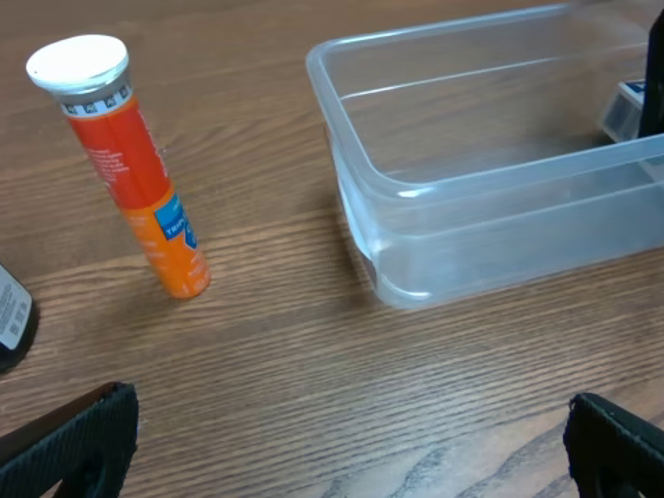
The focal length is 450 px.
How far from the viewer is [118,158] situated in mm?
184

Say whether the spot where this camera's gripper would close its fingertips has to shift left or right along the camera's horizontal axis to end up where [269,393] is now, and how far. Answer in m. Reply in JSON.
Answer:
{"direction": "left", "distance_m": 0.034}

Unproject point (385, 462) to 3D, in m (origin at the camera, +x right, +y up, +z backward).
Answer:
(0.024, -0.096, -0.199)

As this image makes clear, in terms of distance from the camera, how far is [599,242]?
24.6cm

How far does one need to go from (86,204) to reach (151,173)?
0.509ft

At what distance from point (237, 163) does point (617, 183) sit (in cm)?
24.9

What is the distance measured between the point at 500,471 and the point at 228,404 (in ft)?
0.424

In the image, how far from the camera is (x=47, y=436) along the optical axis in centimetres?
7.0

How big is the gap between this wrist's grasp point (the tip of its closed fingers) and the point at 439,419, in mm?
133

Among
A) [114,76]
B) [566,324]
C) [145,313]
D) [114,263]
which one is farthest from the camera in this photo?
[114,263]

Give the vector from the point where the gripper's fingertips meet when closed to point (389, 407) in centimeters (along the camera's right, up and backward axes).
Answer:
(2.5, -4.2, -12.0)

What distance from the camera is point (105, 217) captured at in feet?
1.023

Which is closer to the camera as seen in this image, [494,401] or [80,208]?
[494,401]

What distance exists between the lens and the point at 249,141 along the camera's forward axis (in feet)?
1.176

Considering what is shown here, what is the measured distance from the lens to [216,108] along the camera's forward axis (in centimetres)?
39.2

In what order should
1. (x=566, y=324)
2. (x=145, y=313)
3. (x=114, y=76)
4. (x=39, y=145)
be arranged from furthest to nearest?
(x=39, y=145)
(x=145, y=313)
(x=566, y=324)
(x=114, y=76)

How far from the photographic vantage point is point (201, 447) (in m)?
0.209

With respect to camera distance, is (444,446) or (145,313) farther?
(145,313)

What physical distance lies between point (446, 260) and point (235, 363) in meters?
0.120

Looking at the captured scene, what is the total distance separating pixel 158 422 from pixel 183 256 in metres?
0.082

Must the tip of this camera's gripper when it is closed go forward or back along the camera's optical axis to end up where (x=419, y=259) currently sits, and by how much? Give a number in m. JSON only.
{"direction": "forward", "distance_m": 0.117}

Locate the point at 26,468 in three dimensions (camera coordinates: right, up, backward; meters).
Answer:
(-0.044, -0.032, -0.066)

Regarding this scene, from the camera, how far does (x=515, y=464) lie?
0.194m

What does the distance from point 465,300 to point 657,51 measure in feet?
0.555

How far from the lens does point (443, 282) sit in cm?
23.8

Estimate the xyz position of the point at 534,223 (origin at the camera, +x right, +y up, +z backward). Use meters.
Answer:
(0.098, 0.012, -0.212)
